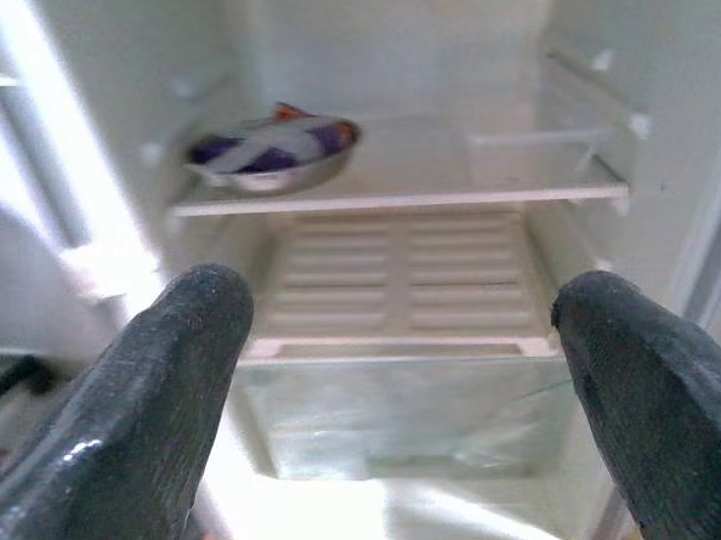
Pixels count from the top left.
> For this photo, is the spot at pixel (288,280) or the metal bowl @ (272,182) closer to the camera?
The metal bowl @ (272,182) is closer.
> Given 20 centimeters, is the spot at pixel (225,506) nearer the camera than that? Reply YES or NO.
NO
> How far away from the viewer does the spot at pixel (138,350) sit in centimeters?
Approximately 6.6 centimeters.
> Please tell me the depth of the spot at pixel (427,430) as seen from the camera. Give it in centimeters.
About 57.1 centimeters from the camera.
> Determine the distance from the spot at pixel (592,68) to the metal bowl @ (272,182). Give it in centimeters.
It comes to 31.3 centimeters.
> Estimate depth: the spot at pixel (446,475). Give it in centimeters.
61.9 centimeters, roughly.
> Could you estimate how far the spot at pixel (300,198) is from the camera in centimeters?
40.5 centimeters or so.
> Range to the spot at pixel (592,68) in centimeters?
44.9 centimeters, roughly.
